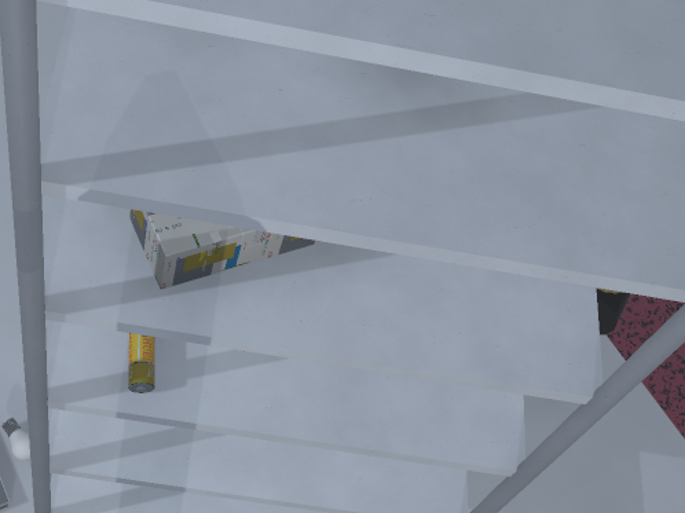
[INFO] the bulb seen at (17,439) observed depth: 98.2 cm
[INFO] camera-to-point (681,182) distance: 60.6 cm
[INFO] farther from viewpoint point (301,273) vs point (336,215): point (301,273)
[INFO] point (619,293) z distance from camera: 102.0 cm
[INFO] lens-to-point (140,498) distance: 99.2 cm
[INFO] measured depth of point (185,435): 89.1 cm
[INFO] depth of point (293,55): 59.3 cm
